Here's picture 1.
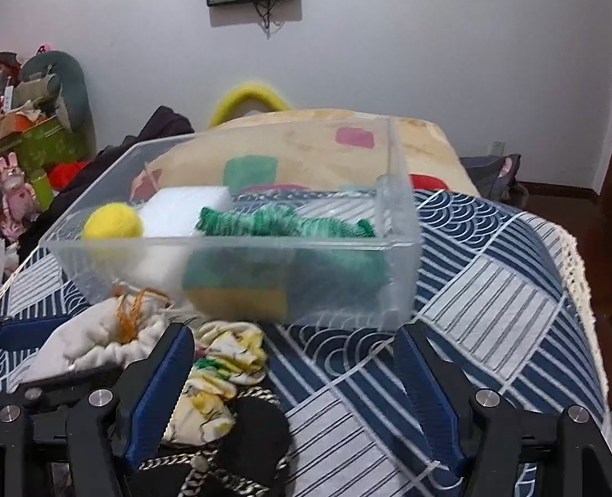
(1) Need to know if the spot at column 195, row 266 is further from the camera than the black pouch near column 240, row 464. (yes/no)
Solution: Yes
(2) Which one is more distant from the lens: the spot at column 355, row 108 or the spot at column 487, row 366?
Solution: Farther: the spot at column 355, row 108
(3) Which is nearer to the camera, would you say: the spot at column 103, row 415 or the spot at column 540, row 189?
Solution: The spot at column 103, row 415 is closer to the camera.
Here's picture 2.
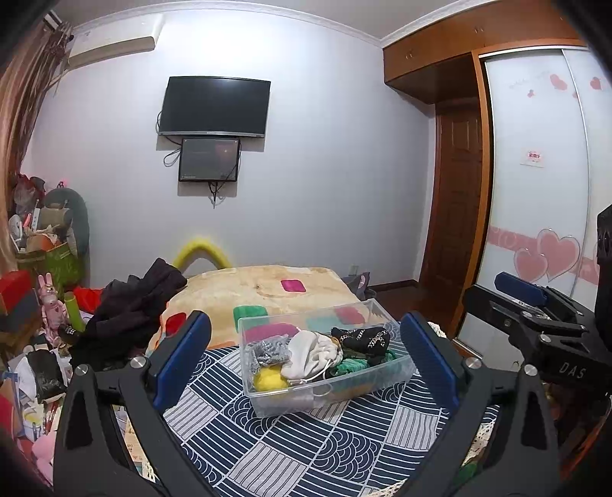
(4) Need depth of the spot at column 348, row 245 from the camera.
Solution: About 79in.
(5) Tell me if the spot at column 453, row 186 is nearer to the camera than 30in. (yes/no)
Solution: No
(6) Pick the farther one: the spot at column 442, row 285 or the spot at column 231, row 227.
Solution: It's the spot at column 442, row 285.
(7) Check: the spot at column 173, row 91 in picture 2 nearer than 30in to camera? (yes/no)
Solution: No
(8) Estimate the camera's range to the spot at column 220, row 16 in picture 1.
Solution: Its depth is about 49in.
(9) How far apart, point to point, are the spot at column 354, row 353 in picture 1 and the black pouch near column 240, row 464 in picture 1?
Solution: I get 4in.
